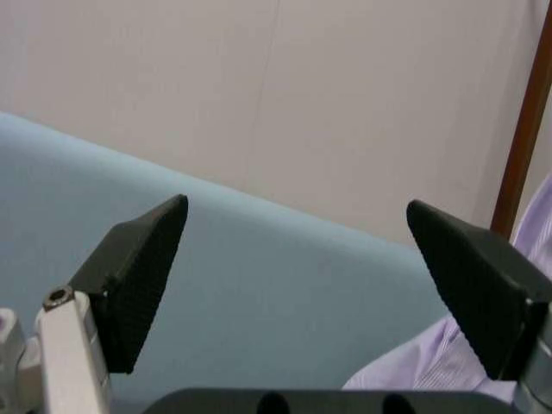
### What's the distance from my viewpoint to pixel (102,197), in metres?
0.576 m

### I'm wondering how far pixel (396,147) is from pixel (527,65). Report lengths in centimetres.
44.1 cm

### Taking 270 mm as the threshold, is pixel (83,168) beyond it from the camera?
yes

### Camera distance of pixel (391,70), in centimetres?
72.5 cm

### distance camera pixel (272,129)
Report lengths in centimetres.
69.2 cm

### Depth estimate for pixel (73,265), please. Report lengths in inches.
22.5 in

